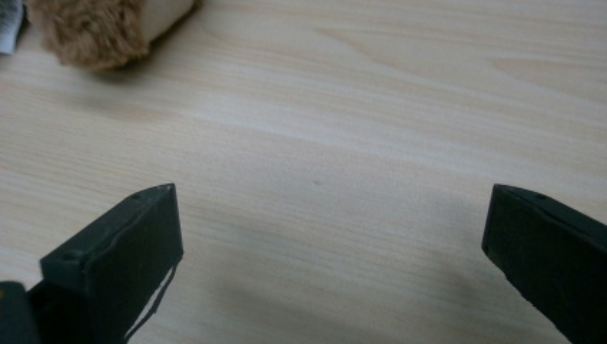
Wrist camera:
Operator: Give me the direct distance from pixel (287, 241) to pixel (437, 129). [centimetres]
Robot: Approximately 8 cm.
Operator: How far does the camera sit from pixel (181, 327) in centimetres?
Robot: Approximately 10 cm.
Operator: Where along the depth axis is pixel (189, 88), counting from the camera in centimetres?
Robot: Approximately 15 cm.
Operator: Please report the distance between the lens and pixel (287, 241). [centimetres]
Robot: Approximately 11 cm.
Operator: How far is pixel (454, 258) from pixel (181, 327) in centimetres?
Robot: Approximately 10 cm.
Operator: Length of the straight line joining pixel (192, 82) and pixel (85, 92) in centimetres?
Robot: Approximately 5 cm.
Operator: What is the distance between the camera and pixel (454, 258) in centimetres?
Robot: Approximately 11 cm.
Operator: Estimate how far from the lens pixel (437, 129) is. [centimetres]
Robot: Approximately 13 cm.
